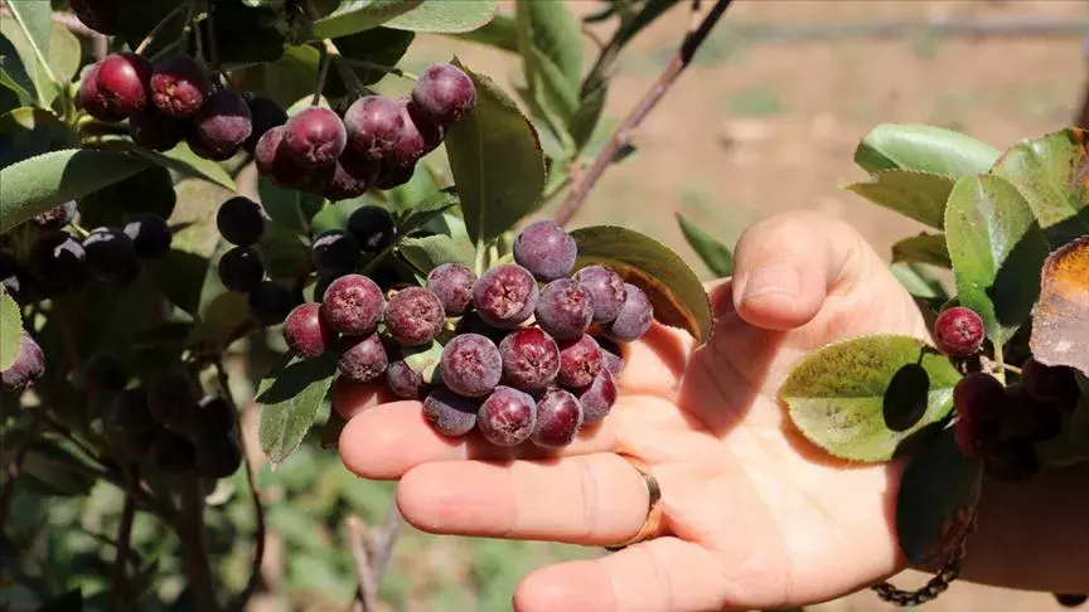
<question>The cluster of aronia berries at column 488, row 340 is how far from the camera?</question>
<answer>Close to 18.4 in.</answer>
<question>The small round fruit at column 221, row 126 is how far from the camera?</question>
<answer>Close to 17.3 in.</answer>
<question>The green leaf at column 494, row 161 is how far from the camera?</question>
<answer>Close to 18.6 in.</answer>
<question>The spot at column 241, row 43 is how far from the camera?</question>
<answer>Close to 18.0 in.</answer>
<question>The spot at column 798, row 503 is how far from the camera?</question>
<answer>Close to 22.7 in.</answer>
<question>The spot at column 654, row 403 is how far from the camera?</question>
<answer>Close to 22.6 in.</answer>
